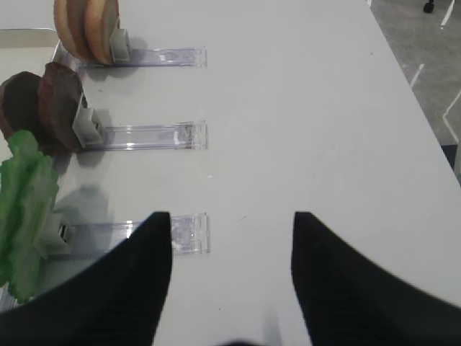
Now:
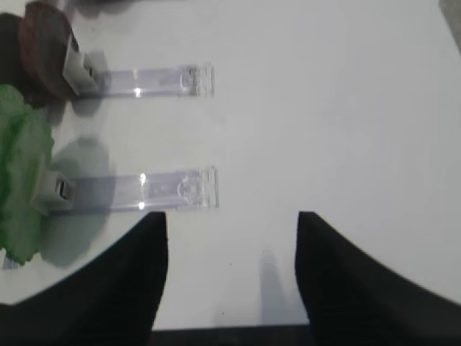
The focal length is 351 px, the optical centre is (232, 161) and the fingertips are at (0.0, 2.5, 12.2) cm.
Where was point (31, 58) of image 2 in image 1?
[47, 110]
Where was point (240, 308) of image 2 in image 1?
out of view
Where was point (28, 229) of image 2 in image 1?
[29, 267]
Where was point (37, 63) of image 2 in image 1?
[52, 115]
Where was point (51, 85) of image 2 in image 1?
[61, 136]
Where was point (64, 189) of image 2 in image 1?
[65, 232]
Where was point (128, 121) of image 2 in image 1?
[128, 171]
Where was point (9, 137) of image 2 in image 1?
[25, 176]
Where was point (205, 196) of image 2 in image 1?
[197, 241]
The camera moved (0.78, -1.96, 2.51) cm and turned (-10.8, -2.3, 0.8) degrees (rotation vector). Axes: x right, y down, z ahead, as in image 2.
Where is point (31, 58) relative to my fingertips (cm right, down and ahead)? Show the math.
Match in image 1: (47, 110)
Lens distortion: small
Corrected for the turn = (47, 110) rotated by (10.8, 2.3, -0.8) degrees = (56, 44)
Shift in x = 56 − 31 = 25 px
Pixels from centre = 56 − 232 = -176 px
Depth = (focal length × move right − pixels from centre × move ahead) ÷ shift = (351 × 0.78 − (-176) × 2.51) ÷ 25 = (273.78 − (-441.76)) ÷ 25 = 715.54 ÷ 25 = 28.6 cm
Right of the camera ≈ -16.2 cm
Down from the camera ≈ -8.3 cm
From the fingertips = (right, down, depth) − fingertips = (-16.2, -8.3, 28.6) − (0.0, 2.5, 12.2) = (-16.2, -10.8, 16.4) cm
Between the fingers? no
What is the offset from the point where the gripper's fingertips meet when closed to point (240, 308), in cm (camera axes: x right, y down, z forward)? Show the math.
Match in image 1: out of view, so can't triangulate
Estimated depth ≈ 27.7 cm
Right of the camera = (x − centre x) × depth ÷ focal length = (240 − 232) × 27.7 ÷ 351 = 0.6 cm
Down from the camera = (y − centre y) × depth ÷ focal length = (308 − 161) × 27.7 ÷ 351 = 11.6 cm
From the fingertips = (right, down, depth) − fingertips = (0.6, 11.6, 27.7) − (0.0, 2.5, 12.2) = (0.6, 9.1, 15.5) cm
Between the fingers? no
